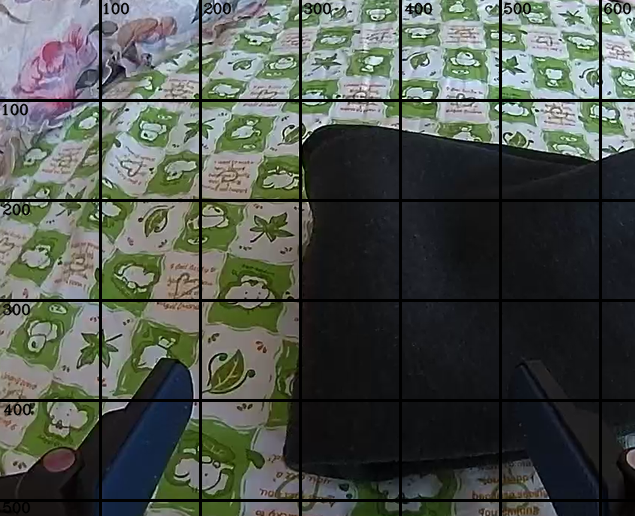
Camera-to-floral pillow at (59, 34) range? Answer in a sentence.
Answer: Measured from the camera, the floral pillow at (59, 34) is 36.4 centimeters away.
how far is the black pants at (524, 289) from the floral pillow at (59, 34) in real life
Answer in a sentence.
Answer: A string stretched from the floral pillow at (59, 34) to the black pants at (524, 289) would measure 45.1 centimeters.
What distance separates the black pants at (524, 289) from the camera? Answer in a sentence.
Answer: The depth of the black pants at (524, 289) is 16.1 centimeters.
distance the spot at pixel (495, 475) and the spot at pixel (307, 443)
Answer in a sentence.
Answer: The direct distance between the spot at pixel (495, 475) and the spot at pixel (307, 443) works out to 8.2 centimeters.
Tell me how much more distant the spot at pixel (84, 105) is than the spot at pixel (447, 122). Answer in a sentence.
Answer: The extra depth of the spot at pixel (84, 105) over the spot at pixel (447, 122) is 5.9 centimeters.
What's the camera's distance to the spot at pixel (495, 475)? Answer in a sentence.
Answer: The spot at pixel (495, 475) lies at roughly 16.3 centimeters from the camera.
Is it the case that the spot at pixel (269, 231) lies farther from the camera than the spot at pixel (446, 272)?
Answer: yes
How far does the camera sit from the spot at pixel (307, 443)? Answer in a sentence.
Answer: The spot at pixel (307, 443) sits 14.2 centimeters from the camera.
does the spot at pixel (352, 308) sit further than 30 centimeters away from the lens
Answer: no
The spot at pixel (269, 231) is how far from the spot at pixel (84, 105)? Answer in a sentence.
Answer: The spot at pixel (84, 105) and the spot at pixel (269, 231) sit about 26.1 centimeters from each other.
